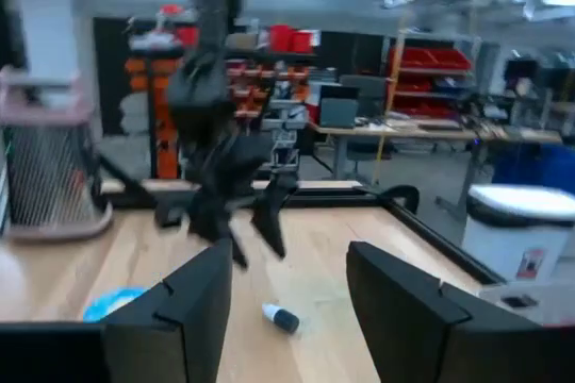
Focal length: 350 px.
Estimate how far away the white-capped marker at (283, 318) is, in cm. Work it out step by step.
Actual size ~ 4.9 cm
Edge pixels: (262, 305), (297, 328)
Size in pixels = sqrt((297 - 262)**2 + (328 - 305)**2) = 42 px
Depth = focal length * actual size / size in pixels = 350 * 4.9 / 42 = 40.8 cm
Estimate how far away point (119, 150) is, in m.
3.515
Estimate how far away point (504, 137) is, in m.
2.281
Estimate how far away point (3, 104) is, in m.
0.485
